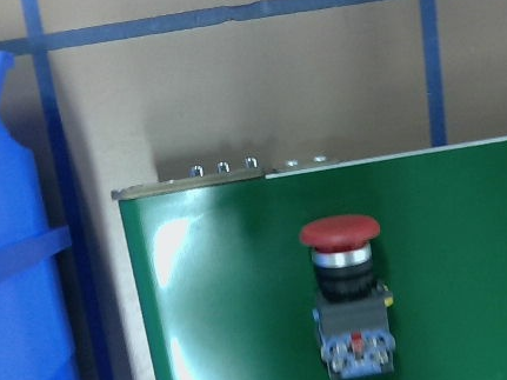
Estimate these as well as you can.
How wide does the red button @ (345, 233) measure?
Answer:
Close to 0.019 m.
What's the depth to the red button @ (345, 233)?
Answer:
Close to 0.275 m.
